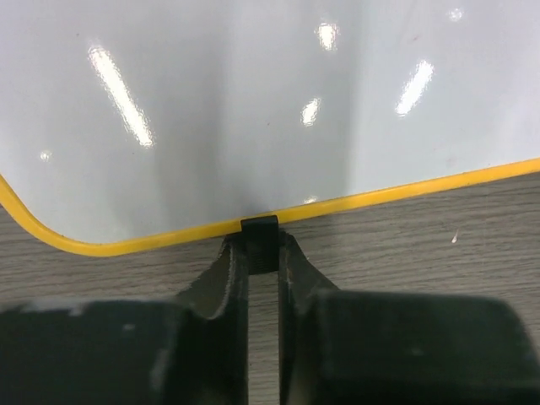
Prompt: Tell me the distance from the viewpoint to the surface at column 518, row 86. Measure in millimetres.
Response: 146

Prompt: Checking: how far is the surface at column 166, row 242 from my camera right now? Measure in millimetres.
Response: 154

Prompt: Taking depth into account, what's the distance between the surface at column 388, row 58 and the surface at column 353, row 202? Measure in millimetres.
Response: 64

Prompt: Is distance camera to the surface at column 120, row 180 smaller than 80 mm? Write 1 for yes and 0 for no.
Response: 0

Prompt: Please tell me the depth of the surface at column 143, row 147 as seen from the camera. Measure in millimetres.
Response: 145

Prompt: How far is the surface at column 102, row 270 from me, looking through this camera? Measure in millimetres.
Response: 152

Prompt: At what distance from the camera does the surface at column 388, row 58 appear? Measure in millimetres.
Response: 140

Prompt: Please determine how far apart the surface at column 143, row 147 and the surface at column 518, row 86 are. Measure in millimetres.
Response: 168

